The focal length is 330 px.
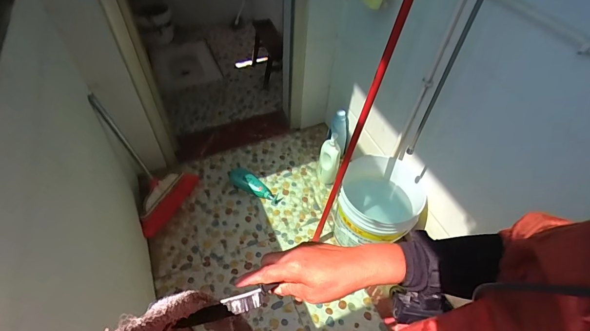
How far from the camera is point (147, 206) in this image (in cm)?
145.6

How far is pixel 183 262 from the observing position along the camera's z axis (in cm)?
139.3

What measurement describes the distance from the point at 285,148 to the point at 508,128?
1080 mm

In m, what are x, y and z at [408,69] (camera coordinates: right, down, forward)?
(0.419, -0.355, 1.209)

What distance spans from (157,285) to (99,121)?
0.67 m

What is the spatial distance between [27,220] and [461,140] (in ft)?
5.04

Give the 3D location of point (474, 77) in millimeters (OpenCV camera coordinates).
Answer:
(509, -251, 929)

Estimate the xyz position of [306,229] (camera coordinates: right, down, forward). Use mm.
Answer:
(55, 299, 1520)

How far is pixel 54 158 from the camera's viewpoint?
1177 mm

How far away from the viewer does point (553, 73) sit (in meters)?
0.90

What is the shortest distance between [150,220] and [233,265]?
0.42m

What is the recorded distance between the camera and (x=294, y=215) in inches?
62.80

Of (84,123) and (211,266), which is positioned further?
(211,266)

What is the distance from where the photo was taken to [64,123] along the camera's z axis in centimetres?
116.2

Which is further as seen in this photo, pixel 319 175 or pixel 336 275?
pixel 319 175

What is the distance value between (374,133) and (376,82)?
0.51 meters

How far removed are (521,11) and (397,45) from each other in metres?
0.35

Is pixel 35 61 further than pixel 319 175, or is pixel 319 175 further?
pixel 319 175

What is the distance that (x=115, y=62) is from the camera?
1217 millimetres

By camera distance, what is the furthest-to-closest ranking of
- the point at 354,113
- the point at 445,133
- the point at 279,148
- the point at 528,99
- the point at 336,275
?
1. the point at 279,148
2. the point at 354,113
3. the point at 445,133
4. the point at 528,99
5. the point at 336,275

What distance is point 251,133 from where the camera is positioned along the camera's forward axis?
186.3cm

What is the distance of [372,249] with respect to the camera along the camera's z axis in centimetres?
40.4

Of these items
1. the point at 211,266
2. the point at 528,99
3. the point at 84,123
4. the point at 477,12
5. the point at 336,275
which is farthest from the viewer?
the point at 211,266
